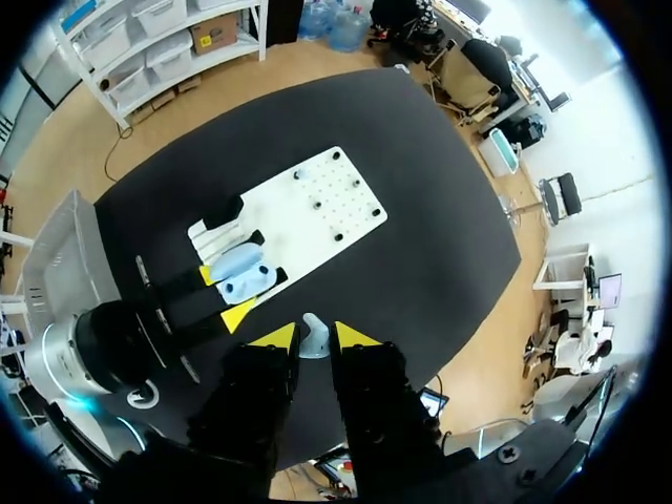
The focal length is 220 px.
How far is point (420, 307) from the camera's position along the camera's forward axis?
37.1 centimetres

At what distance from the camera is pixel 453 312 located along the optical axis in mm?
386

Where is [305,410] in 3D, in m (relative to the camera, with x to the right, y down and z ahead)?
(-0.031, 0.285, 0.306)

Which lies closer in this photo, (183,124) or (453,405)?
(183,124)

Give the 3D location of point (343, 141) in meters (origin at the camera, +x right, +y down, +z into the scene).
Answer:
(0.039, -0.195, 0.384)

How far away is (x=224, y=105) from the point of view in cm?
112.0

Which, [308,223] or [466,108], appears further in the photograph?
[466,108]

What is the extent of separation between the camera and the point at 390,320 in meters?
0.357

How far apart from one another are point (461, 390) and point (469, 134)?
7.005 feet

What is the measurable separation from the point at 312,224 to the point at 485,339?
1.744 m

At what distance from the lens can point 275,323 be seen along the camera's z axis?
1.041 feet

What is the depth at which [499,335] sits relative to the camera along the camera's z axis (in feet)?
4.266

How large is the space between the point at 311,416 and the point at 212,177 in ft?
1.466

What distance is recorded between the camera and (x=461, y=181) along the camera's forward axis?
1.432 ft

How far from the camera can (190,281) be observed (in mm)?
168

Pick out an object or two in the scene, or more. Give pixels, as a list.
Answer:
- earbud [313, 342]

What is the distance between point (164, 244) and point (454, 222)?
1.814 feet
